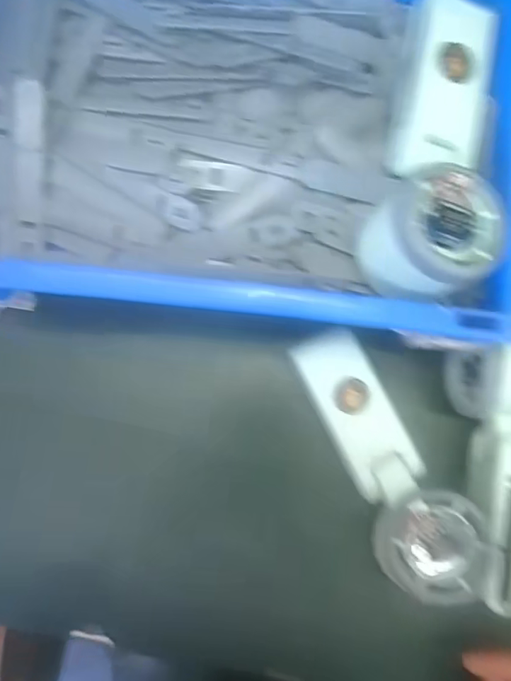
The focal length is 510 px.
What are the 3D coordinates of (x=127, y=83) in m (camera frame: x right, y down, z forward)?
(-0.069, -0.140, 0.293)

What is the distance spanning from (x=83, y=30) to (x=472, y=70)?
0.21 meters

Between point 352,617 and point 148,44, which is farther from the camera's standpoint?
point 352,617

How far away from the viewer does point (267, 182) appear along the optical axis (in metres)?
0.28

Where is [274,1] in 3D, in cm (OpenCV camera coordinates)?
(1.2, -18.5, 29.1)

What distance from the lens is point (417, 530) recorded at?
0.879ft

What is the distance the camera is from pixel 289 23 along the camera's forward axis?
28.6 cm

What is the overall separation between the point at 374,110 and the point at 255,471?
0.852ft

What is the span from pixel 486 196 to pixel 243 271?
0.417ft

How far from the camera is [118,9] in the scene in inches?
11.71

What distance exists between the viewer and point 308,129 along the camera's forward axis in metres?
0.28

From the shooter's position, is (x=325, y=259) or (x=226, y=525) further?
(x=226, y=525)

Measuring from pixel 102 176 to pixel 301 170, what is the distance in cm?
10.5

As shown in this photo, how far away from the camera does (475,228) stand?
0.24 metres

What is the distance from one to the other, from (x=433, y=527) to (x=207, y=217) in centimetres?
20.6

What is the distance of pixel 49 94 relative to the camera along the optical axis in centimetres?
29.2

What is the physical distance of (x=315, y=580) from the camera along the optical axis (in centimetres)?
37.0

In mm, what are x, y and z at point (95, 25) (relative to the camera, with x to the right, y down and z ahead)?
(-87, -172, 299)

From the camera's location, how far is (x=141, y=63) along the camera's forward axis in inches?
11.62

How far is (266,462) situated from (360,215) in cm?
20.5

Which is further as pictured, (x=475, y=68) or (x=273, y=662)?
(x=273, y=662)
